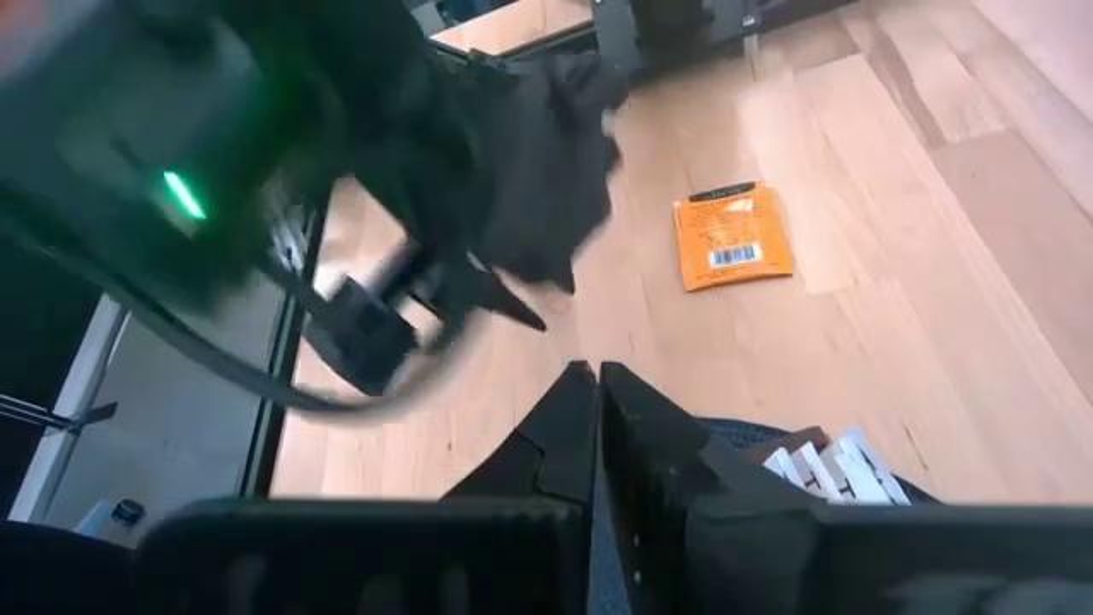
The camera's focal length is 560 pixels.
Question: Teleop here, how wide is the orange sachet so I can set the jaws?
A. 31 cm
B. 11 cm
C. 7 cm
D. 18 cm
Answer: C

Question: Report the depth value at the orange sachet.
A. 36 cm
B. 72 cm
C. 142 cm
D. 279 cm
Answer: A

